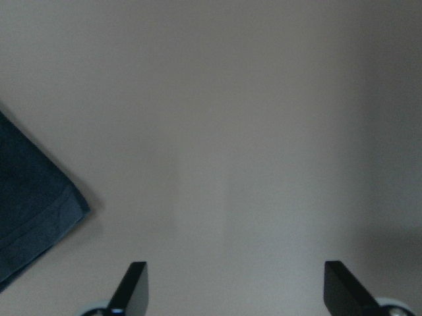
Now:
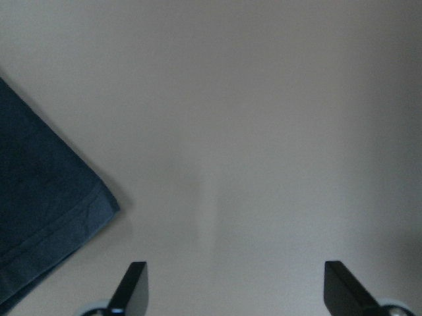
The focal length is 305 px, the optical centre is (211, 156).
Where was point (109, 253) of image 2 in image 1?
[80, 252]
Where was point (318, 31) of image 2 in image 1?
[282, 38]
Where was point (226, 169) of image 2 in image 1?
[193, 170]
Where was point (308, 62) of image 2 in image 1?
[272, 68]
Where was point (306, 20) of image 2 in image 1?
[270, 27]
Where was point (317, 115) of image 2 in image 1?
[281, 118]
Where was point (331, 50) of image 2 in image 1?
[294, 56]
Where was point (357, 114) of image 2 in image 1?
[319, 117]
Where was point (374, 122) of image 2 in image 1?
[335, 124]
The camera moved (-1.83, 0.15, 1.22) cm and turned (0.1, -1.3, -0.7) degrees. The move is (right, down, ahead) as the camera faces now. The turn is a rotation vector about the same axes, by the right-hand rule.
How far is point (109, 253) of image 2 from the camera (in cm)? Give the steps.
In image 1: (80, 252)
Lens distortion: small
With the camera's turn undone = (80, 252) rotated by (-0.1, 1.3, 0.7) degrees = (87, 250)
Shift in x = 87 - 109 = -22 px
Pixels from centre = 87 - 211 = -124 px
Depth = (focal length × move right - pixels from centre × move ahead) / shift = (305 × (-1.83) - (-124) × 1.22) / (-22) = (-558.15 - (-151.28)) / (-22) = -406.87 / (-22) = 18.5 cm
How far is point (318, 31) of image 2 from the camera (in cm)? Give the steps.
In image 1: (282, 38)
Lens distortion: small
With the camera's turn undone = (282, 38) rotated by (-0.1, 1.3, 0.7) degrees = (291, 39)
Shift in x = 291 - 318 = -27 px
Pixels from centre = 291 - 211 = 80 px
Depth = (focal length × move right - pixels from centre × move ahead) / shift = (305 × (-1.83) - 80 × 1.22) / (-27) = (-558.15 - 97.6) / (-27) = -655.75 / (-27) = 24.3 cm
